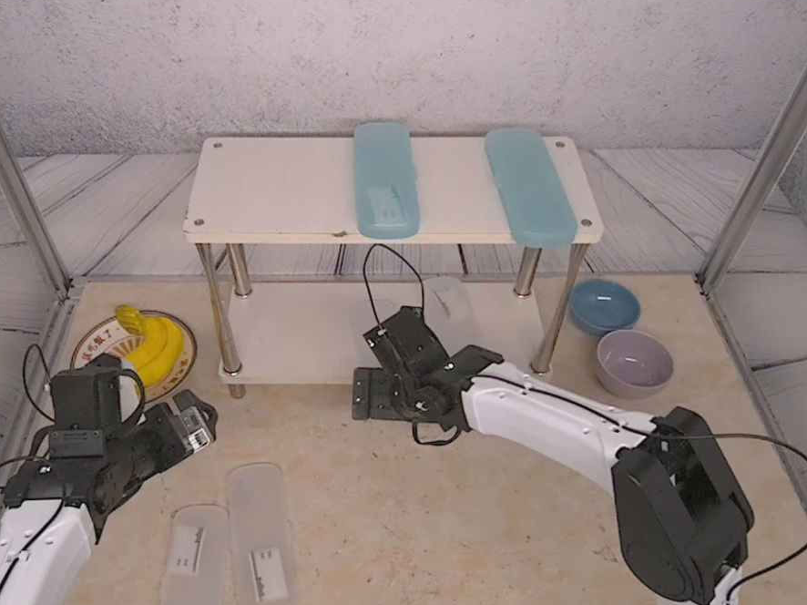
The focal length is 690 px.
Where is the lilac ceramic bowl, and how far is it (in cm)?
(630, 364), 107.7 cm
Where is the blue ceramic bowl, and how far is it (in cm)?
(599, 307), 116.9 cm
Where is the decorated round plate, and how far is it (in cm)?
(106, 337), 114.5 cm
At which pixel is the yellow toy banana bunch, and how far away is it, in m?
(156, 350), 1.065 m
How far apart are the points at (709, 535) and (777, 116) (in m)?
0.779
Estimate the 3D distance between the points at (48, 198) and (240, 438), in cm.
52.0
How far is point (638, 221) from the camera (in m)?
1.188
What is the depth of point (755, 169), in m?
1.091
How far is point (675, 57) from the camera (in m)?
0.966
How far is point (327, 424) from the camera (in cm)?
104.2
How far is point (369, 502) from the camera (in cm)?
95.7
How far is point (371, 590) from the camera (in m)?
0.883
